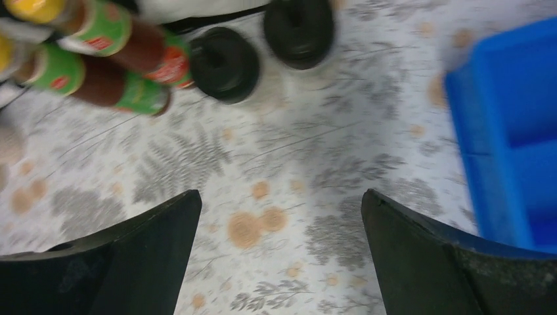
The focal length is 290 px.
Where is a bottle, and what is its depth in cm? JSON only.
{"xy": [82, 77], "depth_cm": 24.7}
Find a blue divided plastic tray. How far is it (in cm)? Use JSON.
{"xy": [502, 88], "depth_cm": 28.4}
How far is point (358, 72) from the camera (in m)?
0.317
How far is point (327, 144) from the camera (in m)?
0.327
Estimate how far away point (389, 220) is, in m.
0.110
